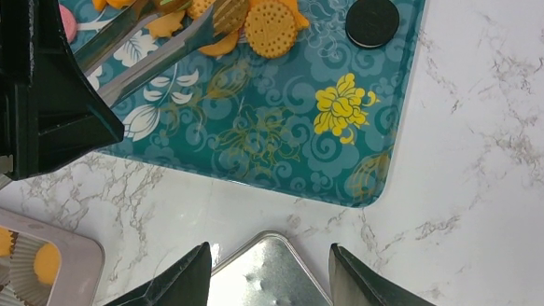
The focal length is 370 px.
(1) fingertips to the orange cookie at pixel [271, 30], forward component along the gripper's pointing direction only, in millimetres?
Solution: Roughly 245 millimetres.
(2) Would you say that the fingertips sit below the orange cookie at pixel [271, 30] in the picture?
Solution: Yes.
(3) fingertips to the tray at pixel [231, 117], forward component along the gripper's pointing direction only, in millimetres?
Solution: Roughly 203 millimetres.
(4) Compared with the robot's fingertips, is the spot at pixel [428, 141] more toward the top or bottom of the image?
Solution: The spot at pixel [428, 141] is closer to the top edge than the robot's fingertips.
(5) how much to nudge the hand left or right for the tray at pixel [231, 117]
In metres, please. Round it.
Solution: Approximately 0.03 metres to the left.
